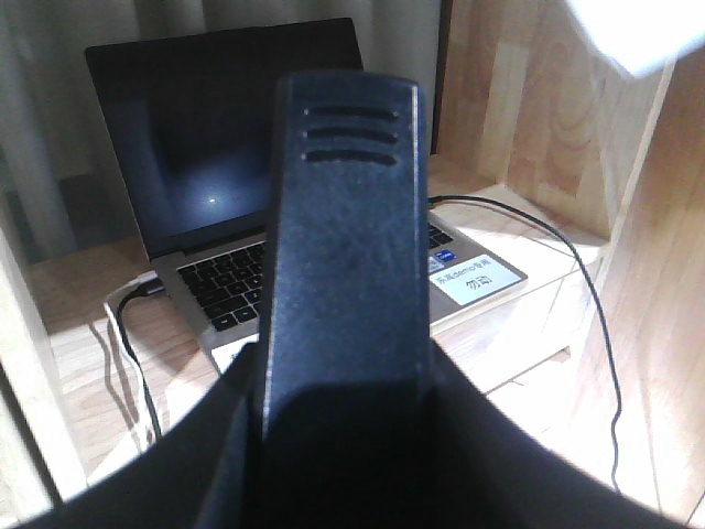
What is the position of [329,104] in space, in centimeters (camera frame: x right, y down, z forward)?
(-0.2, -2.7, 10.9)

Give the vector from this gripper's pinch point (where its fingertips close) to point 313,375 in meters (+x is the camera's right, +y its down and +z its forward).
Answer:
(-0.005, -0.006, -0.024)

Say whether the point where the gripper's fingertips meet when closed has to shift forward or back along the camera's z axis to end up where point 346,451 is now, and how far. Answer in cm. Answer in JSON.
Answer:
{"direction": "back", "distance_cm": 2.7}

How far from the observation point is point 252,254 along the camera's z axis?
0.587m

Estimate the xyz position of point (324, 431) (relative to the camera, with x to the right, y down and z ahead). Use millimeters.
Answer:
(-2, 33, 94)

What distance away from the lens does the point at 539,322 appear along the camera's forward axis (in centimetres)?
62.7

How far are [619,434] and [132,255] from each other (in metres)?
0.693

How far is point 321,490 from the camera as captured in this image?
0.300ft

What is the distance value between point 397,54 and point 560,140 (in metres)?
0.283

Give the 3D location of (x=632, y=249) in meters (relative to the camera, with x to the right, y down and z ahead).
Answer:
(0.349, 0.011, 0.650)

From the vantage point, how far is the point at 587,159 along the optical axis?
2.048 feet

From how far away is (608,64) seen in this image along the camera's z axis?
0.569m

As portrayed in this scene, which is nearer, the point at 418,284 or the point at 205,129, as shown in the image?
the point at 418,284

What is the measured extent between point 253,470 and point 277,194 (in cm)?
4.9

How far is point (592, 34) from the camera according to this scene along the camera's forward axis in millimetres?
576

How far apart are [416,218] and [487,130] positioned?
0.681 m

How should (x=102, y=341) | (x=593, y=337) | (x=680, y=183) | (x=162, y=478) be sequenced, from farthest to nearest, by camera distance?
(x=593, y=337)
(x=680, y=183)
(x=102, y=341)
(x=162, y=478)

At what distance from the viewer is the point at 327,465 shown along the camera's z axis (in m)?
0.093

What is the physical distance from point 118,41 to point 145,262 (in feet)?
0.808

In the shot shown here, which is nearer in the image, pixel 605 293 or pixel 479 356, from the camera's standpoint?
pixel 479 356

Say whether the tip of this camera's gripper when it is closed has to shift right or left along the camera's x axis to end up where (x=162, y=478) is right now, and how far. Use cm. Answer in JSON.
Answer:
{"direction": "left", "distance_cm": 2.2}

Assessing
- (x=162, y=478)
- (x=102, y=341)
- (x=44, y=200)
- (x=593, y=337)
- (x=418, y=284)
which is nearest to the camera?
(x=162, y=478)

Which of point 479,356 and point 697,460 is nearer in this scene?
point 479,356

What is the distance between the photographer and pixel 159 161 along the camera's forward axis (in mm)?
571

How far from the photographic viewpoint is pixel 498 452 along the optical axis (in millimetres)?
81

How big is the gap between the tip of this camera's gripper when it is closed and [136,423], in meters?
0.349
